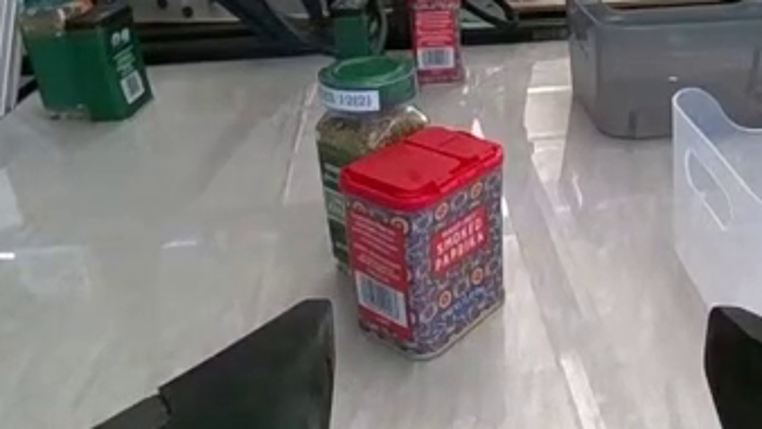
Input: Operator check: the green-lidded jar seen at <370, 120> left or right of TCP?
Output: Left
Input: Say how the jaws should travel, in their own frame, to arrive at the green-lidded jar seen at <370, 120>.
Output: Left 48 mm, down 23 mm, forward 223 mm
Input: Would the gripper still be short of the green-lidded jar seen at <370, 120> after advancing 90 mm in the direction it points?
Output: Yes
